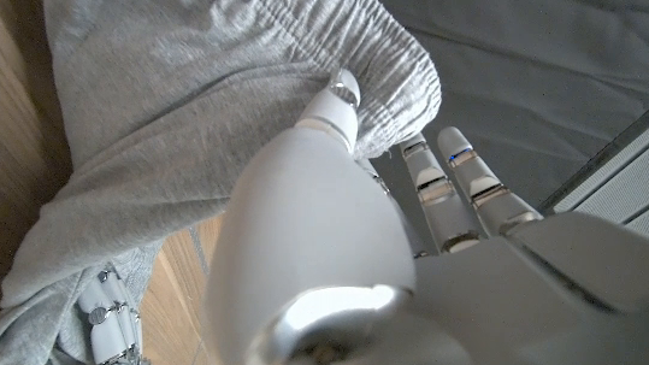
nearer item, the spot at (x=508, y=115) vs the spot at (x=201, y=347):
the spot at (x=508, y=115)
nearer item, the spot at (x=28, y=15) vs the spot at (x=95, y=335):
the spot at (x=28, y=15)
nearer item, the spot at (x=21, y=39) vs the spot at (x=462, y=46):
the spot at (x=21, y=39)
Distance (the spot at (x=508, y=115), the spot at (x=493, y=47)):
13.8 centimeters
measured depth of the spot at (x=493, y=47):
45.7 centimeters
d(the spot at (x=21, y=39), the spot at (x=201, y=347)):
67.3 centimeters
